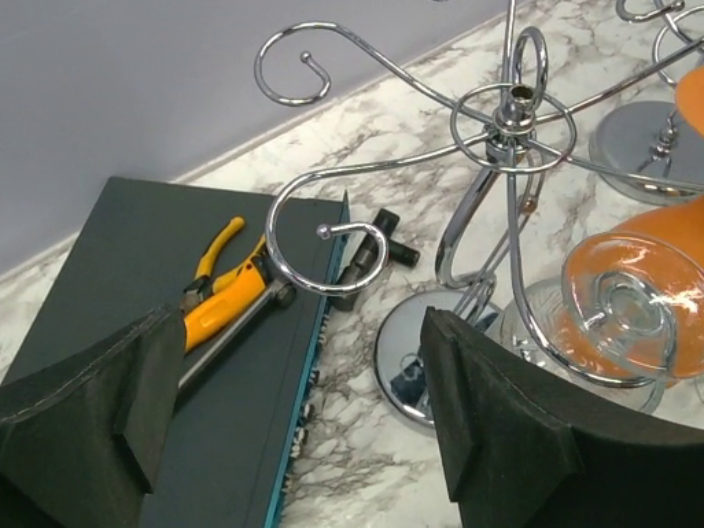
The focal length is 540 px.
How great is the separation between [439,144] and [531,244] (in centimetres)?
17.3

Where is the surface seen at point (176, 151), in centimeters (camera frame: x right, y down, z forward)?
(-21.8, -13.9, 65.2)

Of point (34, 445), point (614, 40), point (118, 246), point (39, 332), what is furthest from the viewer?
point (614, 40)

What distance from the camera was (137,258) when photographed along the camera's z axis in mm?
558

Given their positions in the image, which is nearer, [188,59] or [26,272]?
[188,59]

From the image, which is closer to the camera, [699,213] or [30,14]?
[699,213]

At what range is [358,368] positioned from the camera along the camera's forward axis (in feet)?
1.744

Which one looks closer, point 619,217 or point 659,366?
point 659,366

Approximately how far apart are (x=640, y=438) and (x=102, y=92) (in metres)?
0.600

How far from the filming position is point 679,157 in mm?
612

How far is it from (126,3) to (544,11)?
589mm

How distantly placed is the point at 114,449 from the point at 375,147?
0.610 m

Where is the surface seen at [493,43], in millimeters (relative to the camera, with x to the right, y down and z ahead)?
(200, -313, 763)

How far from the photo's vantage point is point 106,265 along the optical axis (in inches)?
21.91

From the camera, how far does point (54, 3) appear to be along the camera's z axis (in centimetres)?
46.0

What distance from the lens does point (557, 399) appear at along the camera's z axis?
0.280ft

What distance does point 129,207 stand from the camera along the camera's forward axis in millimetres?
595

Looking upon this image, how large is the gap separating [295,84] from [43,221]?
1.151ft

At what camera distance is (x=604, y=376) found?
187mm

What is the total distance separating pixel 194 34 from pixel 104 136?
0.150m

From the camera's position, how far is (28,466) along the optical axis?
0.071 m

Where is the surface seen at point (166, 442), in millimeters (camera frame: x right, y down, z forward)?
(-162, 155, 462)

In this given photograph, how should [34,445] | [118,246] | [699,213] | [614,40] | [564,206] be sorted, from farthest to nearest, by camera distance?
[614,40] > [564,206] > [118,246] > [699,213] > [34,445]
